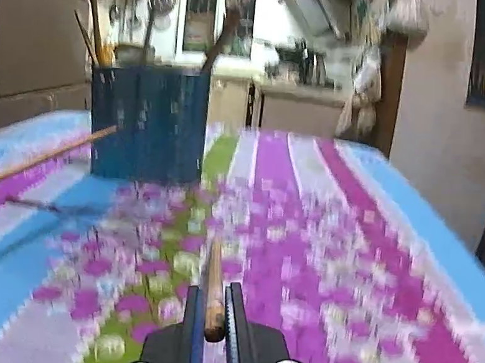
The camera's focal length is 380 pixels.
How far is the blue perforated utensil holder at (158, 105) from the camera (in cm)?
45.5
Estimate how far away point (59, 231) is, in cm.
33.1
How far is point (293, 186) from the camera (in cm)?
51.1
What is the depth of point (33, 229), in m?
0.328
